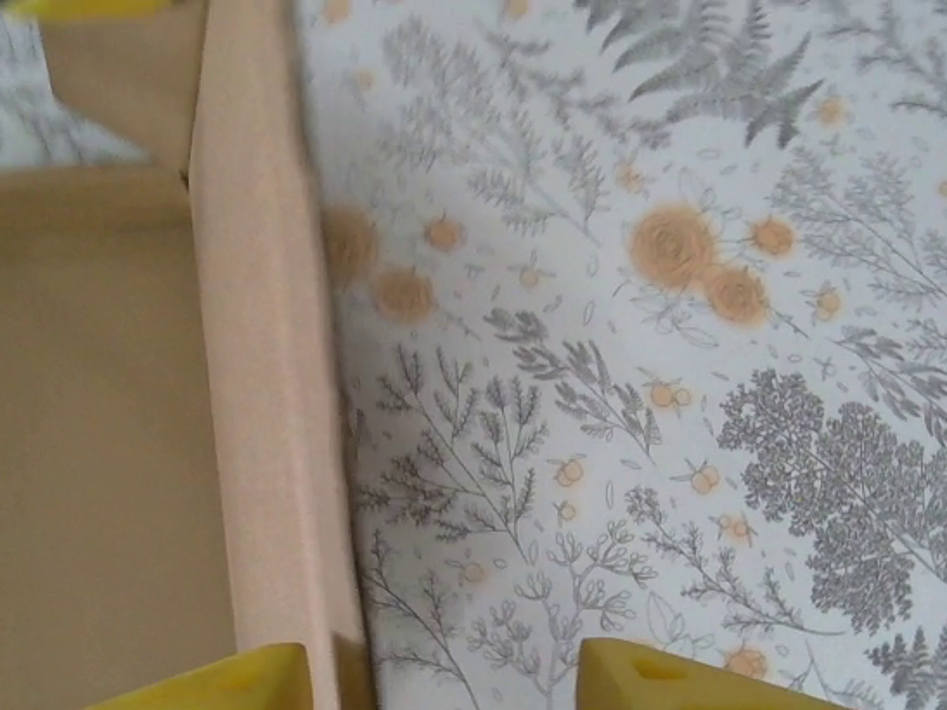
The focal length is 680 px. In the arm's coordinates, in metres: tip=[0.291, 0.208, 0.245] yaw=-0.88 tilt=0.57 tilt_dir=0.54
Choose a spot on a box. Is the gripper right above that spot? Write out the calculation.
Box: pixel (113, 489)
Spot straight below the gripper: (393, 552)
Gap right in the image ≈ -0.126 m
Gap up in the image ≈ 0.031 m
Image right, in the arm's axes = (cos(yaw), sin(yaw)) = (cos(-0.88), sin(-0.88)) = (0.637, -0.771)
Image up, in the arm's axes = (-sin(yaw), cos(yaw)) = (0.771, 0.637)
Move = gap right * image right + gap up * image up = -0.126 * (0.637, -0.771) + 0.031 * (0.771, 0.637) = (-0.056, 0.117) m
Goal = tip + move = (0.291, 0.208) + (-0.056, 0.117) = (0.235, 0.325) m
Distance to move = sqrt((-0.056)^2 + 0.117^2) = 0.130 m
Lined up (within 0.02 m)? 0.130 >= 0.02, so no
